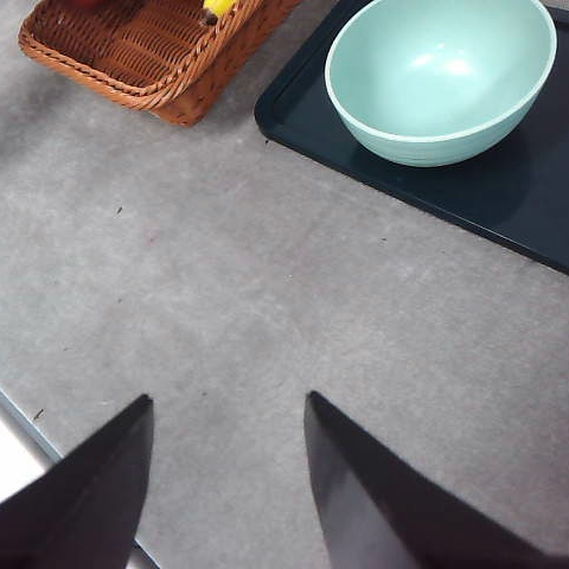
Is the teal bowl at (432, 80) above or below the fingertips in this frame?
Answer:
above
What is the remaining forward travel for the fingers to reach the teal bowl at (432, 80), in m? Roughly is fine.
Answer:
0.27 m
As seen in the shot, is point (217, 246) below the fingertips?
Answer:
no
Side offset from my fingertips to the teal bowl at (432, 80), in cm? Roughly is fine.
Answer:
right 13 cm
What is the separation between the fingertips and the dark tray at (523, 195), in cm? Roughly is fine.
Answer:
26 cm
